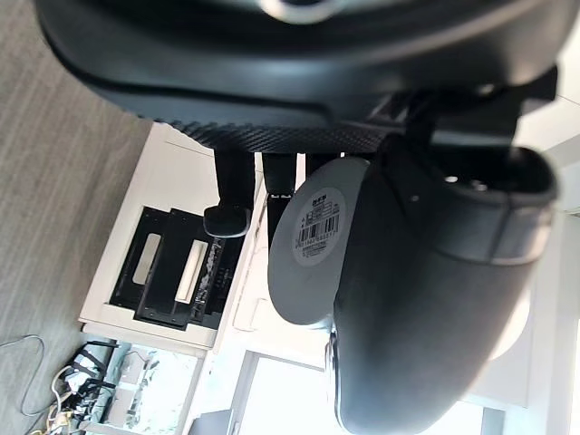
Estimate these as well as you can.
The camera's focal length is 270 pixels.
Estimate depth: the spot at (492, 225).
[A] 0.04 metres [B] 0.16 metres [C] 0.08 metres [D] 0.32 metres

[A]

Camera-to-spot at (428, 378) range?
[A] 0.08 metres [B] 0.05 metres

[B]

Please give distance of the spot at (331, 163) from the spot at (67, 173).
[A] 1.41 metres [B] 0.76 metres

[A]

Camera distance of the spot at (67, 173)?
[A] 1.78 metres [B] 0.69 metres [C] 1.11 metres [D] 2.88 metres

[C]

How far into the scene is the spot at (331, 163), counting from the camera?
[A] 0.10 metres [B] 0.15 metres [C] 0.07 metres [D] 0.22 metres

[A]

